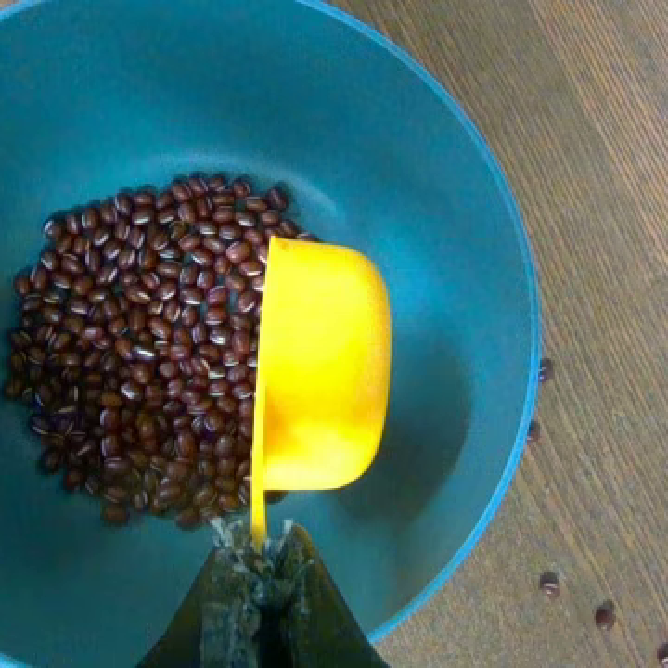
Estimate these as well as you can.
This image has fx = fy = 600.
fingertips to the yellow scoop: 1.0 centimetres to the right / 0.7 centimetres up / 4.0 centimetres forward
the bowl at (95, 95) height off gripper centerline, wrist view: 6.2 centimetres up
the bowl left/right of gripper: Left
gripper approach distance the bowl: 11.1 centimetres
